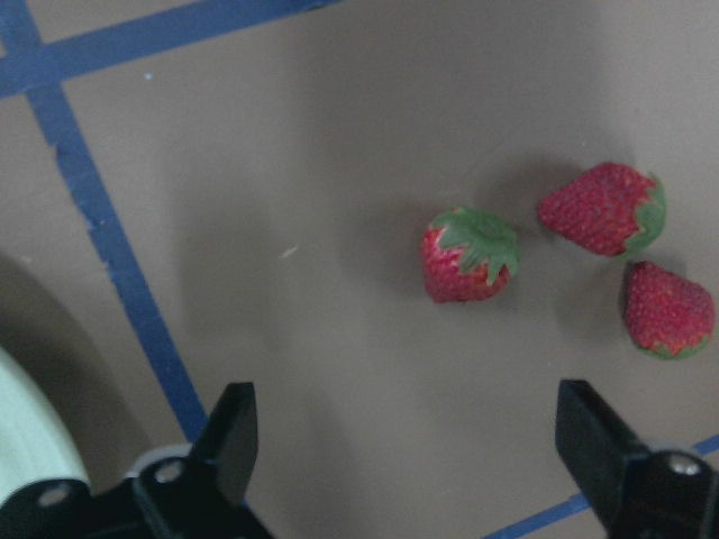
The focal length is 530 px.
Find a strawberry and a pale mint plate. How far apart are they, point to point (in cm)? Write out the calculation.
Strawberry: pixel (470, 255), depth: about 16.1 cm
Pale mint plate: pixel (38, 449), depth: about 16.2 cm
Gap in the image plane: about 14.6 cm
Depth gap = 16.2 - 16.1 = 0.1 cm
Total distance = sqrt(gap in the image plane^2 + depth gap^2) = sqrt(14.6^2 + 0.1^2) = 14.6 cm
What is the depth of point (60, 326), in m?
0.166
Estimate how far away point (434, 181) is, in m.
0.180
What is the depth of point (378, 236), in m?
0.181
